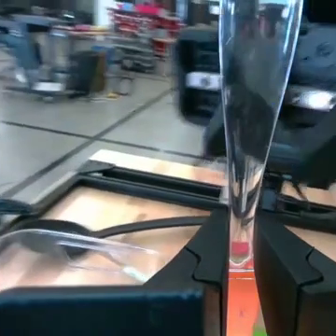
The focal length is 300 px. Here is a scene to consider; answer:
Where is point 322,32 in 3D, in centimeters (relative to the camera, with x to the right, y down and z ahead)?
(8.3, -7.4, 15.3)

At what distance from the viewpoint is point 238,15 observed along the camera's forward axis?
0.063m

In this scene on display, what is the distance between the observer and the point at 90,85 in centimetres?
432.8

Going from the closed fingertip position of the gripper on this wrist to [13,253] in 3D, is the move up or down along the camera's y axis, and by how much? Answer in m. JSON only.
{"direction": "down", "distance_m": 0.096}

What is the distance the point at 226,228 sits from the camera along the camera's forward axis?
3.47 inches

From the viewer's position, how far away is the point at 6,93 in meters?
4.114

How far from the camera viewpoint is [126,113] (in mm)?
3869

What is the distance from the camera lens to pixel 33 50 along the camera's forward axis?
12.420 ft

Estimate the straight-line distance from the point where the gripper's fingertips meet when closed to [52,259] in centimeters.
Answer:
38.9

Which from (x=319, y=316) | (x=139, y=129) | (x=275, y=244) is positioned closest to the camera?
(x=319, y=316)

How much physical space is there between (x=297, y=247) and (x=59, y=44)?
14.346 ft

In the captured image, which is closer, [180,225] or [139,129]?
[180,225]

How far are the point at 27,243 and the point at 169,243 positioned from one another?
200 mm

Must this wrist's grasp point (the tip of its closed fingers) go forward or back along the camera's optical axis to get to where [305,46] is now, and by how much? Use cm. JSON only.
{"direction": "forward", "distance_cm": 5.2}

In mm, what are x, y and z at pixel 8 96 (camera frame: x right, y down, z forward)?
(-1940, -883, 4054)

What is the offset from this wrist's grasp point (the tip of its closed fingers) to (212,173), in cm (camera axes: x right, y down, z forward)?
(7.8, -0.8, 58.5)

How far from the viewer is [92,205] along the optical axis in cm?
56.2

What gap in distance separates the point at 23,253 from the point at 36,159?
2337mm

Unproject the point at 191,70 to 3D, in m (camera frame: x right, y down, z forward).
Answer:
(0.015, -0.063, 0.196)

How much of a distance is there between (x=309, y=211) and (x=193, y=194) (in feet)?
0.741

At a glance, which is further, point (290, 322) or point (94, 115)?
point (94, 115)

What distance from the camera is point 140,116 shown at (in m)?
3.808

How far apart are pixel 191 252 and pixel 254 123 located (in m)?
0.035

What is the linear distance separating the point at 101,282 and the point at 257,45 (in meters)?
0.391

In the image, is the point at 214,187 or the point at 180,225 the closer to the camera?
the point at 180,225

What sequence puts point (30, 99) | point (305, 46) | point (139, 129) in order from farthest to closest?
point (30, 99) > point (139, 129) > point (305, 46)

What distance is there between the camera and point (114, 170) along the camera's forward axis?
2.153 feet
